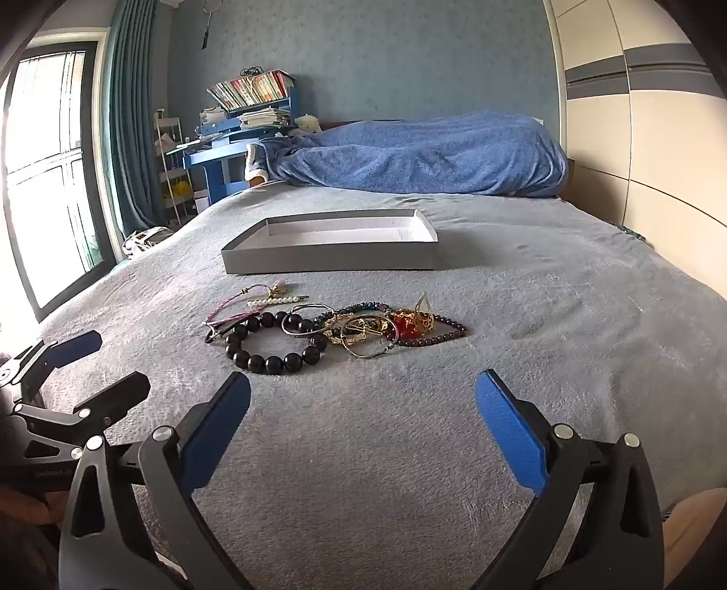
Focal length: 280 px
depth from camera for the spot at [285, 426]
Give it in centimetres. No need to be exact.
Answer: ~15 cm
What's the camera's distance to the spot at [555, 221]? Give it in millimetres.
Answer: ~595 mm
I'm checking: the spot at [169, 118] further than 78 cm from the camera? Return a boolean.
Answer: true
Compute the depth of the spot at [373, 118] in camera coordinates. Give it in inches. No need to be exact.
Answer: ~64 in
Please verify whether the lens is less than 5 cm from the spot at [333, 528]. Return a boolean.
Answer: false
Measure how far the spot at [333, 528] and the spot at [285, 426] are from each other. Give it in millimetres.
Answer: ~71 mm
